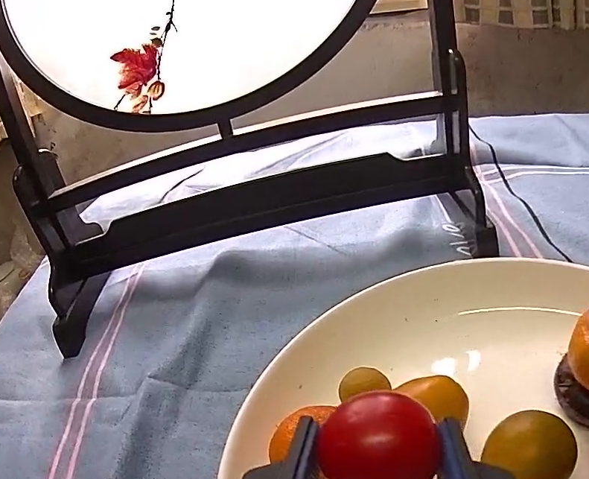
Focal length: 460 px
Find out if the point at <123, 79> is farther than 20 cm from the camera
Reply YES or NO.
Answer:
YES
